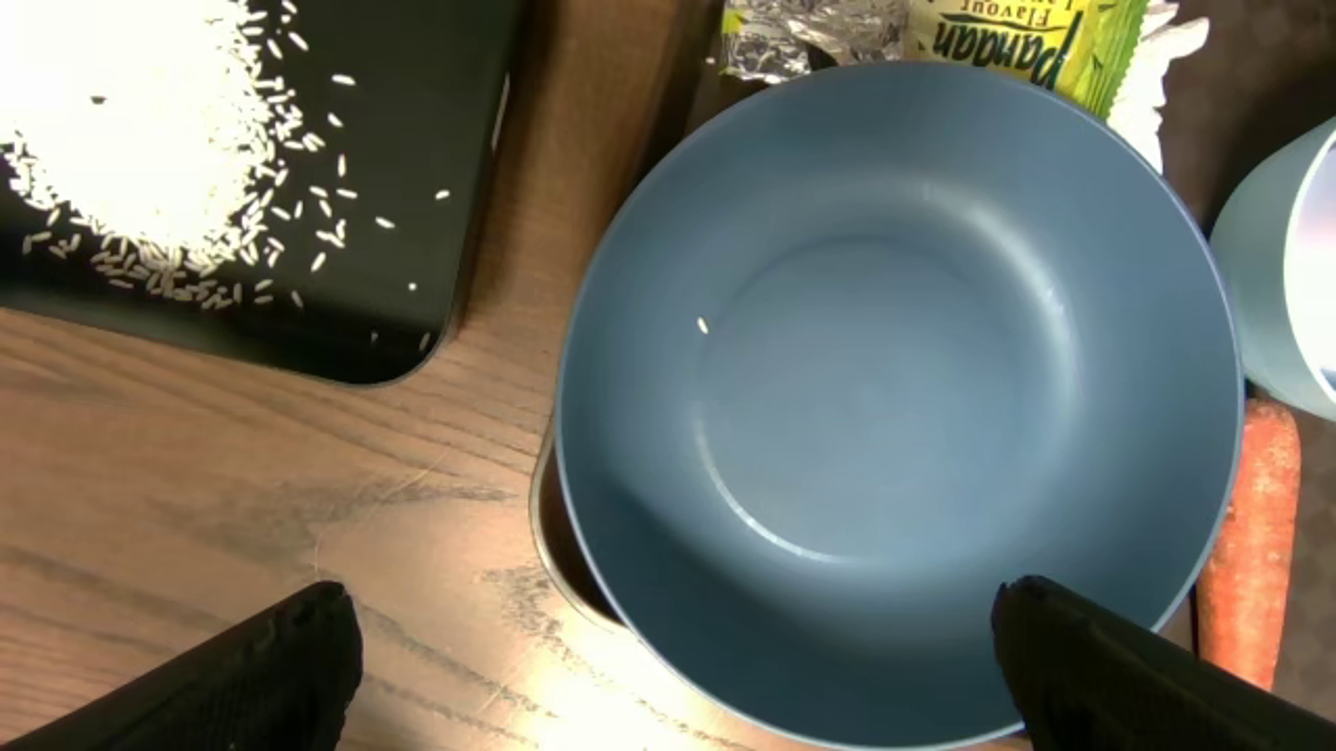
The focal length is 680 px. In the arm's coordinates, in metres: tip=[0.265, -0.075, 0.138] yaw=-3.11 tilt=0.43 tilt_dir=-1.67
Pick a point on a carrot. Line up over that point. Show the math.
Carrot: at (1245, 574)
Spot straight below the gripper: (646, 464)
Gap right in the picture ≈ 0.205 m
Gap up in the picture ≈ -0.037 m
Picture right, in the arm's axes = (cos(yaw), sin(yaw)) = (cos(-3.11), sin(-3.11)) = (-1.000, -0.032)
Picture up, in the arm's axes = (-sin(yaw), cos(yaw)) = (0.032, -1.000)
Move = gap right × picture right + gap up × picture up = 0.205 × (-1.000, -0.032) + (-0.037) × (0.032, -1.000) = (-0.206, 0.030) m
Goal = tip + move = (0.265, -0.075) + (-0.206, 0.030) = (0.059, -0.045) m
Distance to move = √((-0.206)² + 0.030²) = 0.208 m
Lined up to begin with (within 0.02 m)? 0.208 ≥ 0.02, so no
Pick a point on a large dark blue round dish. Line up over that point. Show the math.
Large dark blue round dish: at (902, 389)
Spot straight below the gripper: (646, 464)
Gap right in the picture ≈ 0.091 m
Gap up in the picture ≈ 0.025 m
Picture right, in the arm's axes = (cos(yaw), sin(yaw)) = (cos(-3.11), sin(-3.11)) = (-1.000, -0.032)
Picture up, in the arm's axes = (-sin(yaw), cos(yaw)) = (0.032, -1.000)
Move = gap right × picture right + gap up × picture up = 0.091 × (-1.000, -0.032) + 0.025 × (0.032, -1.000) = (-0.090, -0.028) m
Goal = tip + move = (0.265, -0.075) + (-0.090, -0.028) = (0.175, -0.103) m
Distance to move = √((-0.090)² + (-0.028)²) = 0.094 m
Lined up to begin with (within 0.02 m)? 0.094 ≥ 0.02, so no
